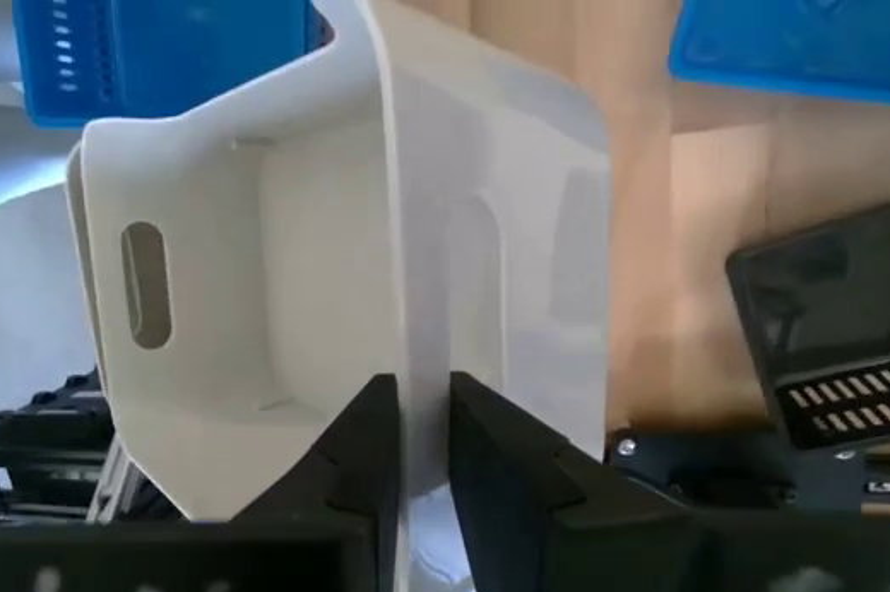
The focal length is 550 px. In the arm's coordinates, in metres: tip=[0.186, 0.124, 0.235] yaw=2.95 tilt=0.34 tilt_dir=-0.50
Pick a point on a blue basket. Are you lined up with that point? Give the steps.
Blue basket: pixel (187, 57)
Where the gripper would land: (422, 403)
Offset right in the picture ≈ -0.206 m
Offset up in the picture ≈ 0.112 m
Picture right, in the arm's axes = (cos(yaw), sin(yaw)) = (cos(2.95), sin(2.95)) = (-0.982, 0.190)
Picture up, in the arm's axes = (-sin(yaw), cos(yaw)) = (-0.190, -0.982)
Move = offset right × picture right + offset up × picture up = -0.206 × (-0.982, 0.190) + 0.112 × (-0.190, -0.982) = (0.181, -0.149) m
Goal = tip + move = (0.186, 0.124) + (0.181, -0.149) = (0.367, -0.025) m
Length of the move = √(0.181² + (-0.149)²) = 0.234 m
Lined up (within 0.02 m)? 0.234 ≥ 0.02, so no
